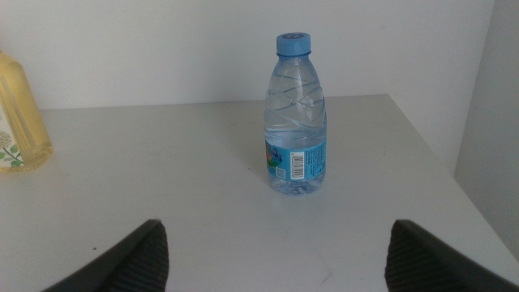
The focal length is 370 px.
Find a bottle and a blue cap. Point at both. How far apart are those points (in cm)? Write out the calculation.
Bottle: pixel (294, 102), depth ≈ 35.0 cm
Blue cap: pixel (293, 43), depth ≈ 32.2 cm
Difference in the image plane ≈ 4.9 cm
Depth difference = 35.0 - 32.2 = 2.8 cm
Straight-line distance = √(difference in the image plane² + depth difference²) = √(4.9² + 2.8²) = 5.6 cm
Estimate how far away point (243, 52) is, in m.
0.60
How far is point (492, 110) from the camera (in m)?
0.56
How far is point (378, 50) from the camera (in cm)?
59.2
